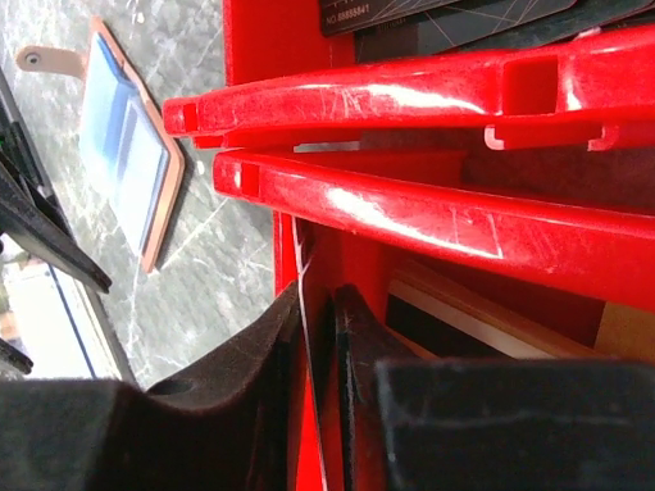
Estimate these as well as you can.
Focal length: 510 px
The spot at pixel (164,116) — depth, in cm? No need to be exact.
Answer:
14 centimeters.
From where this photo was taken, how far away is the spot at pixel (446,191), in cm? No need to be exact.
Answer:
8 centimeters.
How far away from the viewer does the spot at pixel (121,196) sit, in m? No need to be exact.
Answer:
0.35 meters.
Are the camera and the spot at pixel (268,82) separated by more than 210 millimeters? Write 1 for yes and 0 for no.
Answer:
0
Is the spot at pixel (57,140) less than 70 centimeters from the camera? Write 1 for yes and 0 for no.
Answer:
1
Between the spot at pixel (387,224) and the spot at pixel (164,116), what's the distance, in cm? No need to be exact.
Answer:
8 centimeters.
